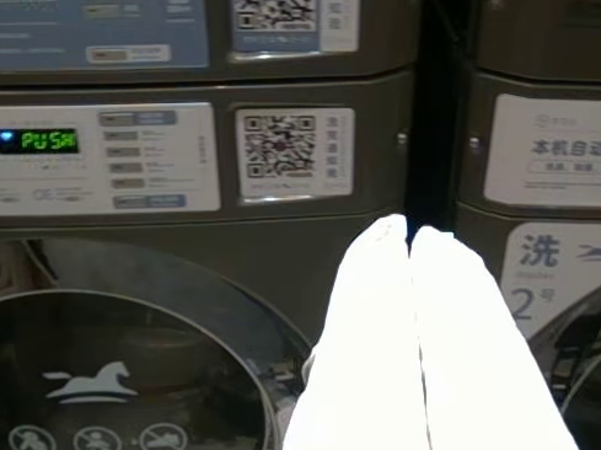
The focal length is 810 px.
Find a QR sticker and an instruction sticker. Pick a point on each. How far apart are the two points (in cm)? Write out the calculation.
QR sticker: at (293, 140), depth: about 70.3 cm
Instruction sticker: at (583, 153), depth: about 71.5 cm
Gap in the image plane: about 25.7 cm
Depth gap = 71.5 - 70.3 = 1.2 cm
Total distance = sqrt(gap in the image plane^2 + depth gap^2) = sqrt(25.7^2 + 1.2^2) = 25.7 cm
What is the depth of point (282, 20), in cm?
63.5
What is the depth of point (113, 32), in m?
0.626
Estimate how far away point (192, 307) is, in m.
0.815
